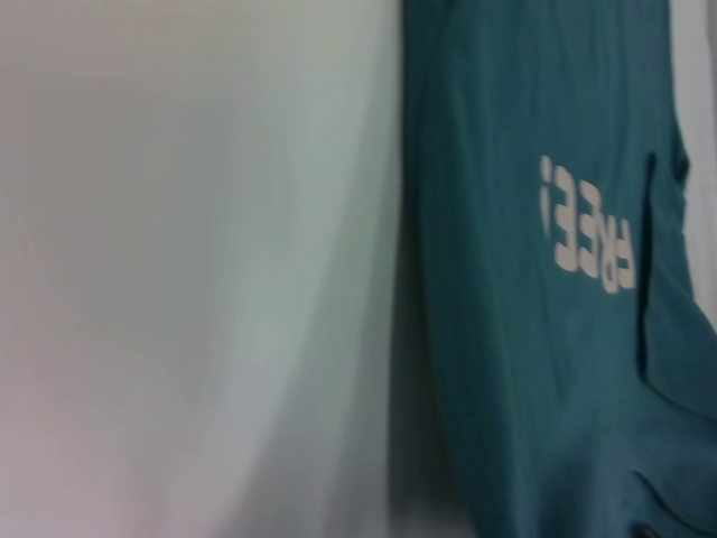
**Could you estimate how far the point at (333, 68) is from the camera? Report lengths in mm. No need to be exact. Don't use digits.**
Two hundred six millimetres

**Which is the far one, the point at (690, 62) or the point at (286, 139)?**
The point at (690, 62)

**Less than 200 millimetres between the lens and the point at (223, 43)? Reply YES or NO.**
YES

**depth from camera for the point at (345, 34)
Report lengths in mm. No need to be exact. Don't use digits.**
Two hundred eleven millimetres

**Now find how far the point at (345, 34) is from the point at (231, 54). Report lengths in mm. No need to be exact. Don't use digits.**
Fifty-five millimetres

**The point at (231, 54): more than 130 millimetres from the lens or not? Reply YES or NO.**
YES

